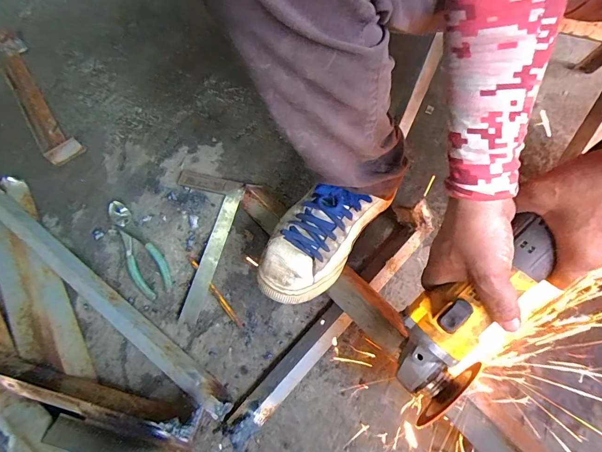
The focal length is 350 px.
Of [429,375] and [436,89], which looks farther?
[436,89]

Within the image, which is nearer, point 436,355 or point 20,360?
point 436,355

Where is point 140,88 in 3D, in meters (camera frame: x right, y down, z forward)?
(-0.351, -0.299, 0.751)

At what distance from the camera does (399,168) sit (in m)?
0.430

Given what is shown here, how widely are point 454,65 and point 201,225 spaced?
43.5 centimetres

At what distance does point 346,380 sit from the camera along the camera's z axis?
461mm

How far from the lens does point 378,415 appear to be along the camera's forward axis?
1.443 ft

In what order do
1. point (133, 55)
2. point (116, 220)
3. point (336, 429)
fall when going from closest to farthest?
1. point (336, 429)
2. point (116, 220)
3. point (133, 55)

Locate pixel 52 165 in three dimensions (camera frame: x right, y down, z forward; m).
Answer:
(-0.484, -0.118, 0.664)

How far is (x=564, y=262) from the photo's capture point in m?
0.305

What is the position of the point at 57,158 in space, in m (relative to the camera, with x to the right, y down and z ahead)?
(-0.475, -0.131, 0.664)

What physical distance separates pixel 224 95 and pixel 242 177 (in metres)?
0.208

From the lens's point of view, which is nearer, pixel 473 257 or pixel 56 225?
pixel 473 257

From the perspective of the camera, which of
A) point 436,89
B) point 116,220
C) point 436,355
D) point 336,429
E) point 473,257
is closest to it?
point 473,257

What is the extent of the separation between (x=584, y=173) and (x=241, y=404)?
433 millimetres

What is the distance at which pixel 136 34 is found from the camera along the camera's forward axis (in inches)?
34.53

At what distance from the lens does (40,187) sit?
0.663m

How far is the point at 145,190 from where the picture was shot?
627 millimetres

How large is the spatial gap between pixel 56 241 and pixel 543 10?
69.3 centimetres

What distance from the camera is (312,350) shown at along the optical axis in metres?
0.462

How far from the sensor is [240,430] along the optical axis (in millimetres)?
427

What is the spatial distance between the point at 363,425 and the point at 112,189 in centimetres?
56.7

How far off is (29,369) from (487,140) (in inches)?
23.65
